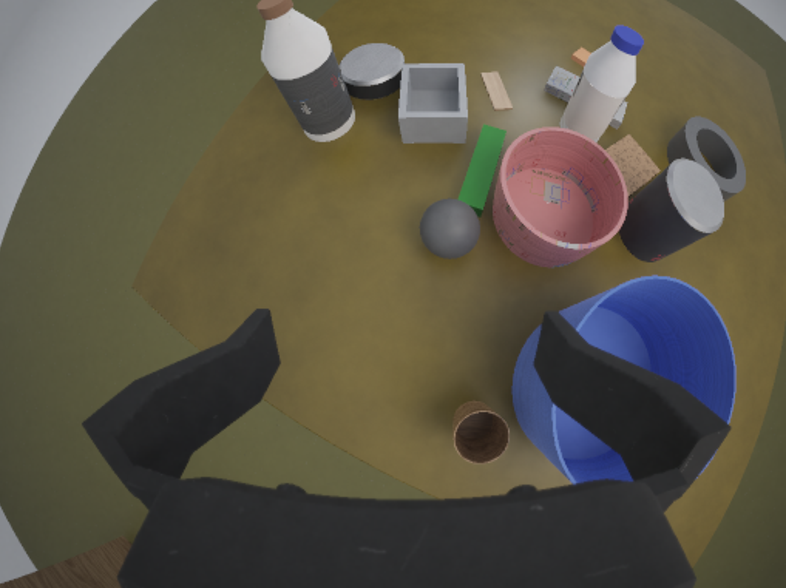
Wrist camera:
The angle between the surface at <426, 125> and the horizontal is 89°.
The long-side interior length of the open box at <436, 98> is 7 cm.
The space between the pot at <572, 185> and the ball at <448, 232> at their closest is 2 cm.
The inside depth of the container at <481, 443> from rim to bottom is 7 cm.
